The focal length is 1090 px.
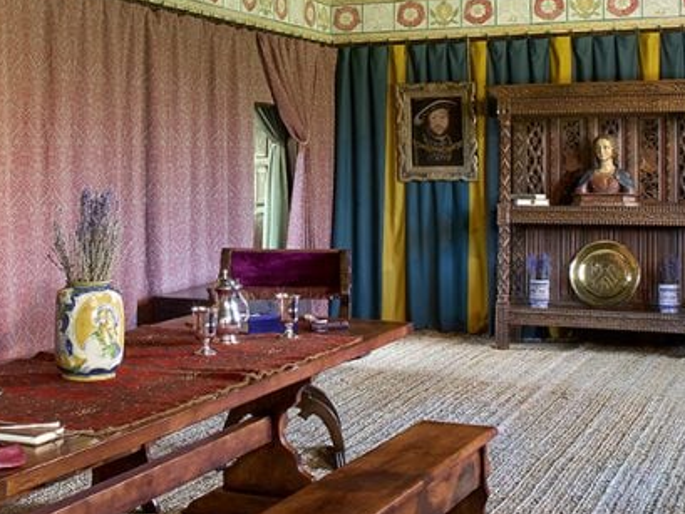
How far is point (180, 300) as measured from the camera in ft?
21.0

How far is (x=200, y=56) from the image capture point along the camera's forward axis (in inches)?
285

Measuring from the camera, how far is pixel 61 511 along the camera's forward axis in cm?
302

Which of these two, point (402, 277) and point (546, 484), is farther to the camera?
point (402, 277)

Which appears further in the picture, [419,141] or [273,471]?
[419,141]

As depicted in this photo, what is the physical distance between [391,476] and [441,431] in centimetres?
60

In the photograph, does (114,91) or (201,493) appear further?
(114,91)

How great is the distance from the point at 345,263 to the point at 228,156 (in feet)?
8.51

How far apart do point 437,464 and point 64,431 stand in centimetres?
133

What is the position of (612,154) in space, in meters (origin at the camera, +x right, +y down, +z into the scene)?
(2.00, -0.76, 8.32)

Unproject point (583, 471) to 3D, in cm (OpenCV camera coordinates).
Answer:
(105, 94, 488)

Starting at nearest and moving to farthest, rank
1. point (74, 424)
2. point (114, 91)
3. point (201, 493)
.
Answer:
point (74, 424), point (201, 493), point (114, 91)

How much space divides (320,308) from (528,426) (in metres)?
3.12

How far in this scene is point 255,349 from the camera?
146 inches

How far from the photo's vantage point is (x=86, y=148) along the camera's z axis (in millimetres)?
6134

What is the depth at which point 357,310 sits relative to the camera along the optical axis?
30.1 feet

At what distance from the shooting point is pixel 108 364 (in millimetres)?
3142

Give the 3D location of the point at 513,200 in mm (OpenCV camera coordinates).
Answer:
(1291, -434, 8457)

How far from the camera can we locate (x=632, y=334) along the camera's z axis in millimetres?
8577

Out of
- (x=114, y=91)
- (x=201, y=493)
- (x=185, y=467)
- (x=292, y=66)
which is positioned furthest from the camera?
(x=292, y=66)

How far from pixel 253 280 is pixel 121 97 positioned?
5.34ft

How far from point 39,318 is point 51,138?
3.26ft

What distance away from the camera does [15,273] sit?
18.3 feet
